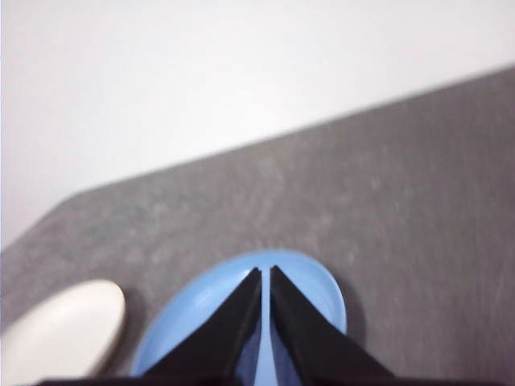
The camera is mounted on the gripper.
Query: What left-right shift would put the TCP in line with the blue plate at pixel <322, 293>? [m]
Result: right: 0.054
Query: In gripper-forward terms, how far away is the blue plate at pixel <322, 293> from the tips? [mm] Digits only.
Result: 177
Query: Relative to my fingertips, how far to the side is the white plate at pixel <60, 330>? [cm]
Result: left: 25.6
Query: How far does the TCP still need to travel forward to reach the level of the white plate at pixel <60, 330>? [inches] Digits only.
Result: 10.2
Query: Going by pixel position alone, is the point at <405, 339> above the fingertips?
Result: no
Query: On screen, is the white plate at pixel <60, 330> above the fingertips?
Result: no
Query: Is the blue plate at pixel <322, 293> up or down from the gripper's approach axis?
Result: down
